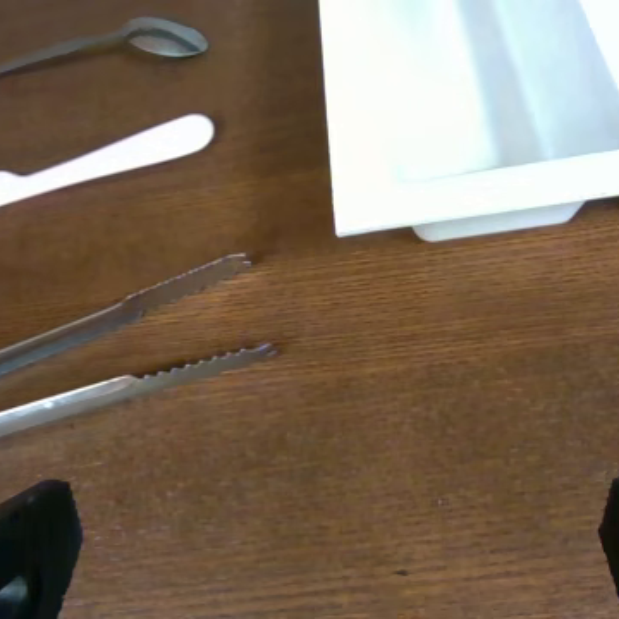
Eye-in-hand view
1. Estimate the vertical offset, in the tool frame, from the end-effector axis to the white plastic knife at pixel [172, 140]. Tell me briefly.
Around 30 millimeters up, I think.
2. From the fingertips, how far forward (along the gripper axis) is the spoon? Tell me briefly.
Looks like 249 millimeters.
3. on the wrist cam picture how far up or down is the spoon from where the fingers aim
Tell me briefly.
About 72 millimeters up.
